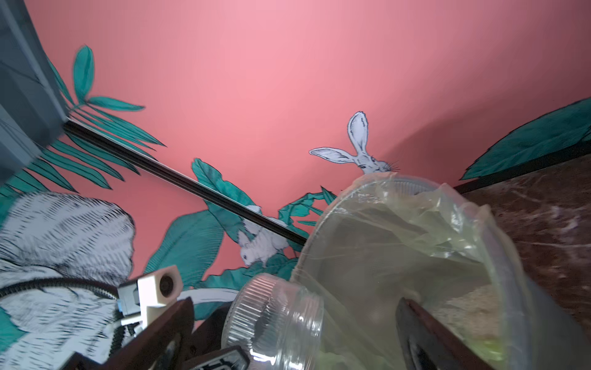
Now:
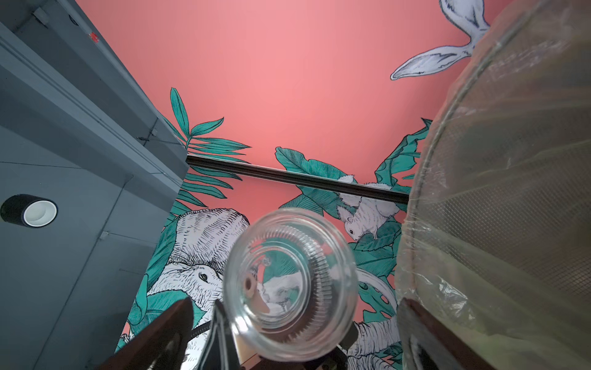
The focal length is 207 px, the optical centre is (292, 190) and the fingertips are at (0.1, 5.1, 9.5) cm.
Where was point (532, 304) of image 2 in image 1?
[349, 333]
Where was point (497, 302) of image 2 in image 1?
[334, 331]
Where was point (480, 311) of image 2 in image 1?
[324, 338]
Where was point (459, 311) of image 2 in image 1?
[314, 338]
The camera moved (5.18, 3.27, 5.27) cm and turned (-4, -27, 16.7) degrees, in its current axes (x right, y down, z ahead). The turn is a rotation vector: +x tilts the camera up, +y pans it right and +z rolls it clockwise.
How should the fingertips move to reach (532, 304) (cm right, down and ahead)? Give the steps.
Same point in image 1: (349, 333)
Lens distortion: small, but non-square pixels can throw off triangulation
Depth by eye ~ 18.2 cm
Right of the camera ~ 21.2 cm
Down from the camera ~ 9.3 cm
Offset = (right, down, depth) - fingertips = (21.2, 9.3, 18.2) - (0.1, 5.1, 9.5) = (21.1, 4.2, 8.7) cm
Between the fingers? no
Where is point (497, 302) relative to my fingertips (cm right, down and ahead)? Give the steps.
Same point in image 1: (334, 331)
Lens distortion: small
With the camera's turn undone = (334, 331) rotated by (4, 27, -16.7) degrees = (502, 311)
Shift in y = 311 - 302 = 9 px, too small to triangulate
Depth by eye ~ 18.4 cm
Right of the camera ~ 18.3 cm
Down from the camera ~ 9.3 cm
Offset = (right, down, depth) - fingertips = (18.3, 9.3, 18.4) - (0.1, 5.1, 9.5) = (18.2, 4.2, 8.9) cm
Between the fingers? no
